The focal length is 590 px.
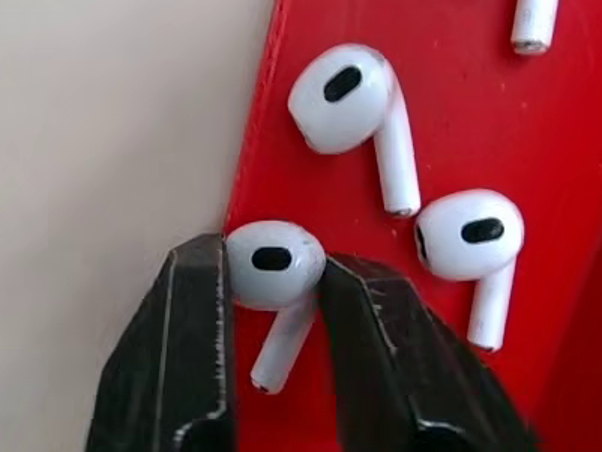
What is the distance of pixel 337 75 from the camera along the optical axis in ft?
0.32

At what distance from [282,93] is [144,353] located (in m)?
0.06

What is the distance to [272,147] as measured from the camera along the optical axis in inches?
4.14

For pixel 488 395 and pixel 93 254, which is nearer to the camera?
pixel 488 395

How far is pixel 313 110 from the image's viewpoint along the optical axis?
9.8 centimetres

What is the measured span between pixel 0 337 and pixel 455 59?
0.318ft

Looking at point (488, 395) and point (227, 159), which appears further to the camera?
point (227, 159)

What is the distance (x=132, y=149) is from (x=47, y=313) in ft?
0.11

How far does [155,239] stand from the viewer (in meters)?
0.10

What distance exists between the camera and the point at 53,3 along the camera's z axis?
93 mm

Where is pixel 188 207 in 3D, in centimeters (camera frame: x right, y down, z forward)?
(-2.0, -0.3, 10.5)

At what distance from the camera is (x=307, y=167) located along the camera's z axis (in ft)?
0.35

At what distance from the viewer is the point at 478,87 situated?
4.47 inches

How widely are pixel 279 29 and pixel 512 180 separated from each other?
2.17 inches

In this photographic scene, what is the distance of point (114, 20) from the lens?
0.10 meters

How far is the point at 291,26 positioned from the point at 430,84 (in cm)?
2.7

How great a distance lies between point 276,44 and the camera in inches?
3.87

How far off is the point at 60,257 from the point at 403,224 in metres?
0.07

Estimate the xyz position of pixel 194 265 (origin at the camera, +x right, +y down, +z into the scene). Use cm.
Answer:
(-1.5, 0.5, 8.2)

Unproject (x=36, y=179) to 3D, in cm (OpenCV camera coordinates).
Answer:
(-4.5, -0.8, 9.7)

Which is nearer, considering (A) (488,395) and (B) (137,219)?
(A) (488,395)
